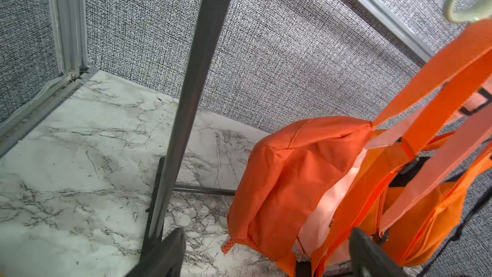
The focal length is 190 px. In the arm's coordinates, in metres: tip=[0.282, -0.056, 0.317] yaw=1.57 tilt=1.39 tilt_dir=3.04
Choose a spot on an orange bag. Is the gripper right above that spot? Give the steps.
Orange bag: at (322, 168)
Spot straight below the gripper: below the image
Gap right in the image ≈ 0.096 m
Gap up in the image ≈ 0.103 m
Image right, in the arm's axes = (cos(yaw), sin(yaw)) = (cos(1.57), sin(1.57)) = (0.001, 1.000)
Image up, in the arm's axes = (-sin(yaw), cos(yaw)) = (-1.000, 0.001)
Move = gap right × image right + gap up × image up = 0.096 × (0.001, 1.000) + 0.103 × (-1.000, 0.001) = (-0.103, 0.096) m
Goal = tip + move = (0.282, -0.056) + (-0.103, 0.096) = (0.179, 0.040) m
Distance to move = √((-0.103)² + 0.096²) = 0.141 m
Lined up (within 0.02 m)? 0.141 ≥ 0.02, so no
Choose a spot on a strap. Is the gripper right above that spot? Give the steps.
Strap: at (483, 34)
Spot straight below the gripper: below the image
Gap right in the image ≈ 0.121 m
Gap up in the image ≈ 0.117 m
Image right, in the arm's axes = (cos(yaw), sin(yaw)) = (cos(1.57), sin(1.57)) = (0.001, 1.000)
Image up, in the arm's axes = (-sin(yaw), cos(yaw)) = (-1.000, 0.001)
Move = gap right × image right + gap up × image up = 0.121 × (0.001, 1.000) + 0.117 × (-1.000, 0.001) = (-0.117, 0.121) m
Goal = tip + move = (0.282, -0.056) + (-0.117, 0.121) = (0.165, 0.065) m
Distance to move = √((-0.117)² + 0.121²) = 0.168 m
Lined up (within 0.02 m)? 0.168 ≥ 0.02, so no
